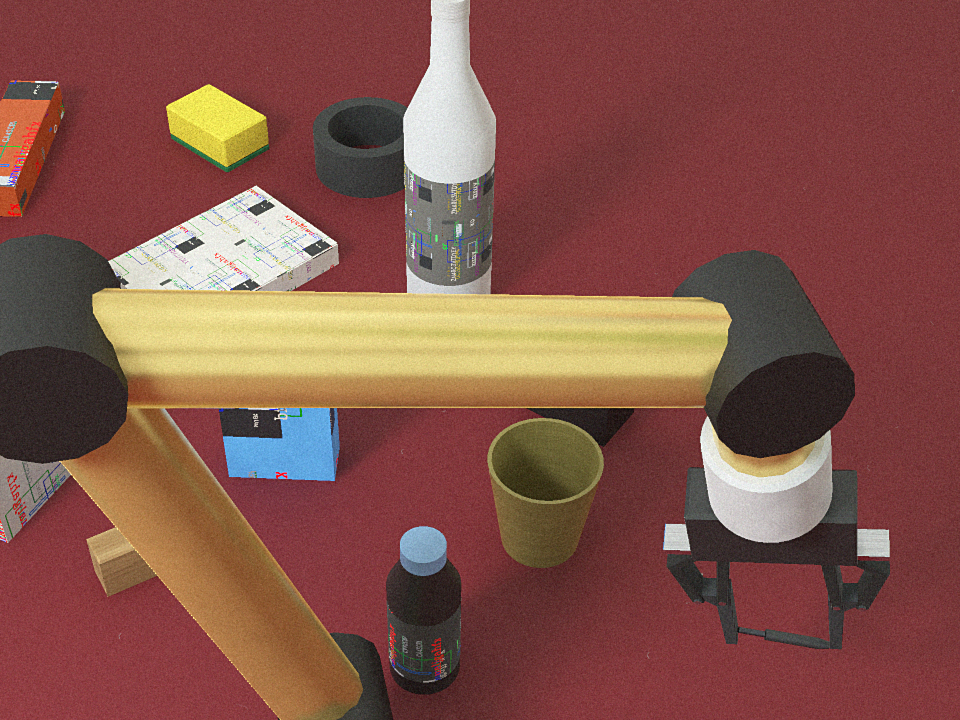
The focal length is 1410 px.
* **the plug at 787,638 camera distance (centimeters):** 90.7
* **sensor-to-bottle at 449,166 distance (centimeters):** 113.9
* **point 222,648-point 236,273 closer to camera:** point 222,648
* **viewer distance to point 774,569 (centimeters):** 105.8
